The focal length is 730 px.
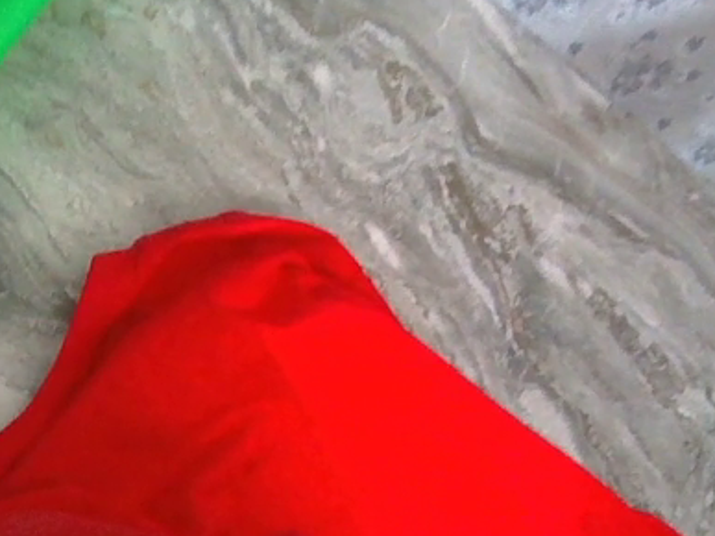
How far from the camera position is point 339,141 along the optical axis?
0.451 metres

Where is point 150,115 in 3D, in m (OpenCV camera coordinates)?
(-0.108, -0.079, 0.379)

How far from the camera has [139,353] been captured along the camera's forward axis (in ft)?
0.994

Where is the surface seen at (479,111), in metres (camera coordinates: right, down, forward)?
(0.086, -0.111, 0.540)

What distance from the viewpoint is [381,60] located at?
0.495 meters

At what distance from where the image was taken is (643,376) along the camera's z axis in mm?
559

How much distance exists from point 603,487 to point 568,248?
7.09 inches

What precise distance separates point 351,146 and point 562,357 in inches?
8.16

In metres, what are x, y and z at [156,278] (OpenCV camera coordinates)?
(-0.092, 0.005, 0.327)

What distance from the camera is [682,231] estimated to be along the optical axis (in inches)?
25.77

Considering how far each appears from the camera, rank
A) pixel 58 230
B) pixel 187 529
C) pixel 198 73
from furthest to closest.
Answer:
pixel 198 73, pixel 58 230, pixel 187 529

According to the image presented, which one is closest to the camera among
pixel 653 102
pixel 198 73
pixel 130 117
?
pixel 130 117

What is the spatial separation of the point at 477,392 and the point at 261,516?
156mm

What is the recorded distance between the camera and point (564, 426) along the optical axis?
0.490 metres

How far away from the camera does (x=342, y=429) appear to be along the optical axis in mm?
361

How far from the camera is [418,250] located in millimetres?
461

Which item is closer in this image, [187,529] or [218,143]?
[187,529]

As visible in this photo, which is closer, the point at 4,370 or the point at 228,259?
the point at 4,370

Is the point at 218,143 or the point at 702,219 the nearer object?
the point at 218,143

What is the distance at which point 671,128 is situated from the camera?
2.184 ft

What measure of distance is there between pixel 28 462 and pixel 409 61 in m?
0.363

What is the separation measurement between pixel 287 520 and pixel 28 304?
15.2cm

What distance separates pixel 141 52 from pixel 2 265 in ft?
0.467
